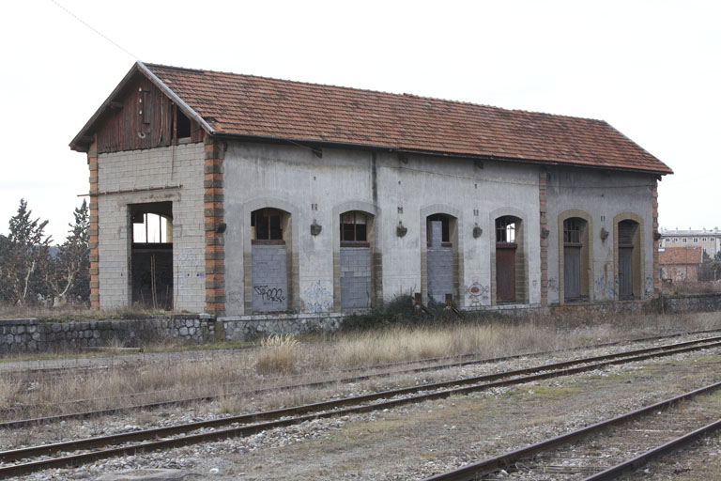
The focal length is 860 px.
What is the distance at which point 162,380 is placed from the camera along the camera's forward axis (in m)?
13.4

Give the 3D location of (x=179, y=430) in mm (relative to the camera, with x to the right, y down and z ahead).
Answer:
(-2081, 2189, 9852)

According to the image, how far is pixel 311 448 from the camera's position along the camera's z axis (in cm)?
899

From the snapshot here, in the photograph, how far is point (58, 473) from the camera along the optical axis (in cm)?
790

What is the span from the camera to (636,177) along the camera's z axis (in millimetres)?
30875

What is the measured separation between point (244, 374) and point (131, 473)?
6776mm

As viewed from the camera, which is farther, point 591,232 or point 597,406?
point 591,232

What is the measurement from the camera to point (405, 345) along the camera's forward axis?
715 inches

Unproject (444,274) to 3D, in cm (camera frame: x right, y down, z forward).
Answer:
(251, 102, 2555)

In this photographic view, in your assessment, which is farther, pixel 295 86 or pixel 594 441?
pixel 295 86

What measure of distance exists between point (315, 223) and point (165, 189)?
12.9ft

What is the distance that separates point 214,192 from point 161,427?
11337mm

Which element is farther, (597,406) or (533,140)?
(533,140)

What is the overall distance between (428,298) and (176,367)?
11.9 metres

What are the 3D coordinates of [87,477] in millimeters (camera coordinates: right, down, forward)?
(-2483, 2158, 7789)

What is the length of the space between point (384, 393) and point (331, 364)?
12.4 ft

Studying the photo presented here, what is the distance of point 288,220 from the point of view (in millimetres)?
22062

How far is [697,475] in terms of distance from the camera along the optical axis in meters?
7.45

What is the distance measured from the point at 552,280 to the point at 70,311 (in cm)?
1529

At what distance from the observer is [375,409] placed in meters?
11.4

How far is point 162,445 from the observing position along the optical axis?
898cm

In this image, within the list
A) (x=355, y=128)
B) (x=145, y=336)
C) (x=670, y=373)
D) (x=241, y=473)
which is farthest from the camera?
(x=355, y=128)

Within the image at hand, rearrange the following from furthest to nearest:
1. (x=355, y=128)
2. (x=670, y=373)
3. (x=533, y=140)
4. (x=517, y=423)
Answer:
(x=533, y=140), (x=355, y=128), (x=670, y=373), (x=517, y=423)
